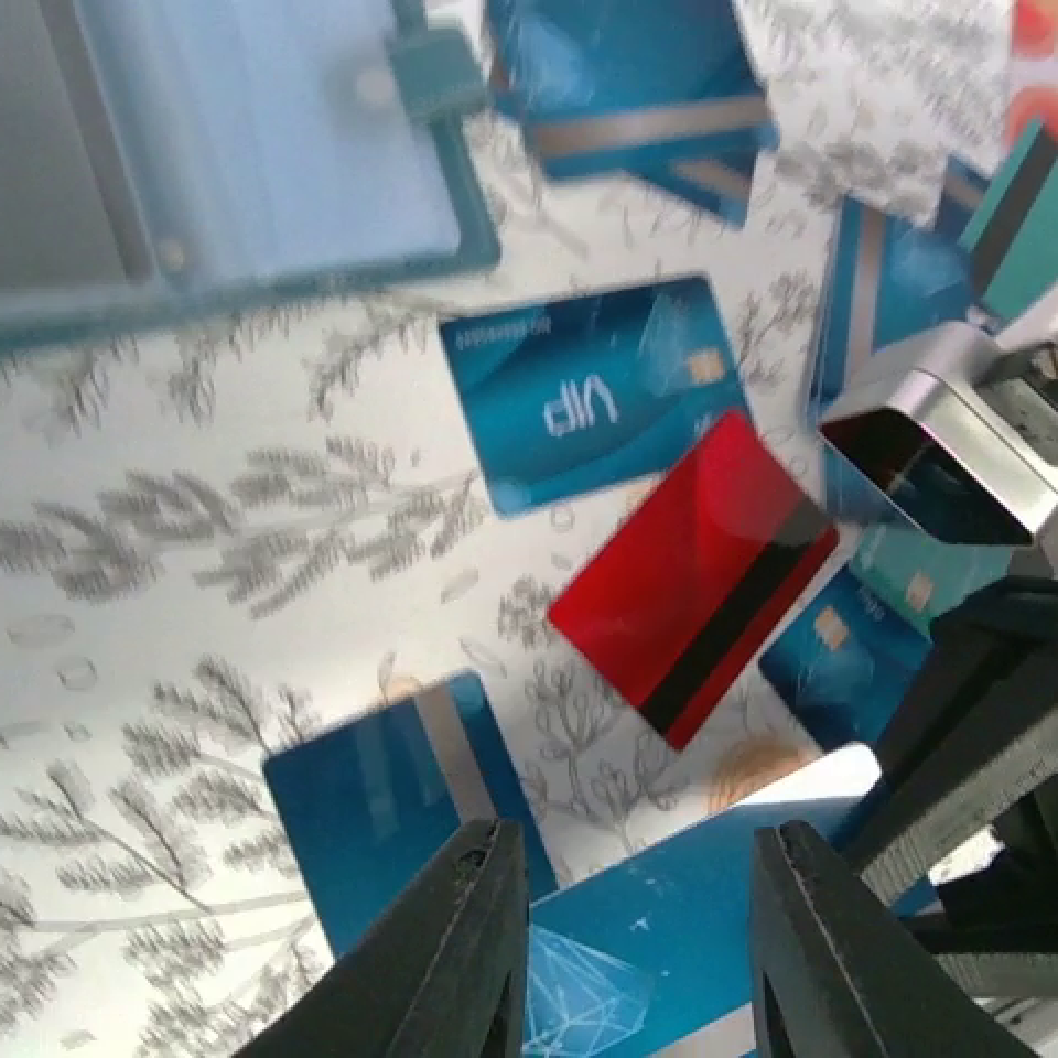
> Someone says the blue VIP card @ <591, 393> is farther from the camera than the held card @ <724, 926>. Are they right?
yes
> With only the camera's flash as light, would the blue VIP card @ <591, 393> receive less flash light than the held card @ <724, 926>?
yes
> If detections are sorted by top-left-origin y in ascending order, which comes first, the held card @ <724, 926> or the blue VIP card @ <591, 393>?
the blue VIP card
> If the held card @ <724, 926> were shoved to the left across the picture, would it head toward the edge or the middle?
the middle
